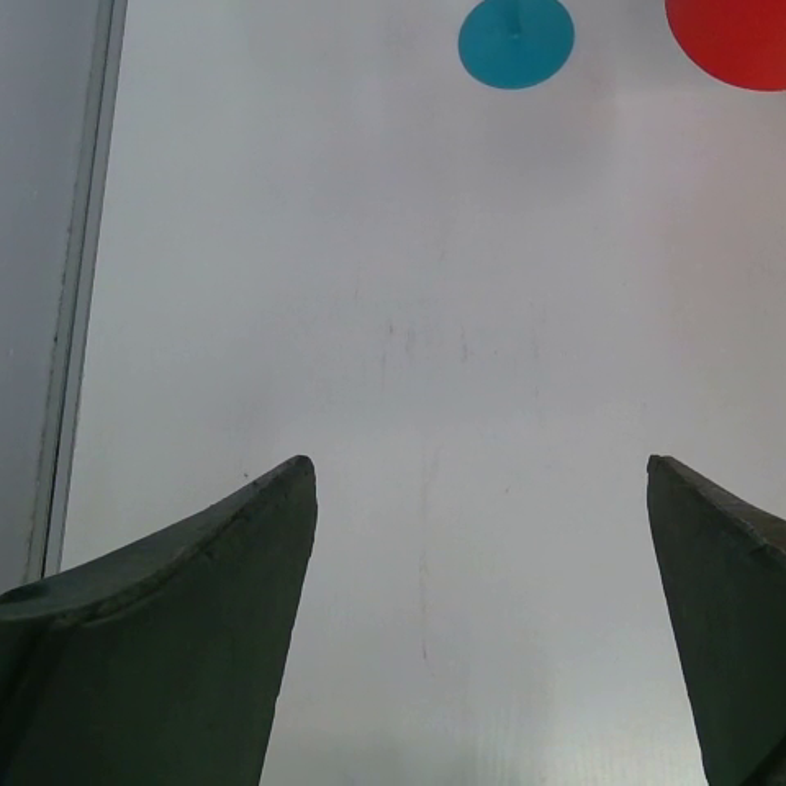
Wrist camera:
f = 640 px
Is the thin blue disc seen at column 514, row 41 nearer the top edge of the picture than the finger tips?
Yes.
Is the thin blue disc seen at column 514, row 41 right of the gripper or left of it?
That's right.
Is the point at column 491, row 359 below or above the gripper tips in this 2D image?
The point at column 491, row 359 appears above the gripper tips in the 2D image.
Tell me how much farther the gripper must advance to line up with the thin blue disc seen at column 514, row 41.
Close to 0.353 m.
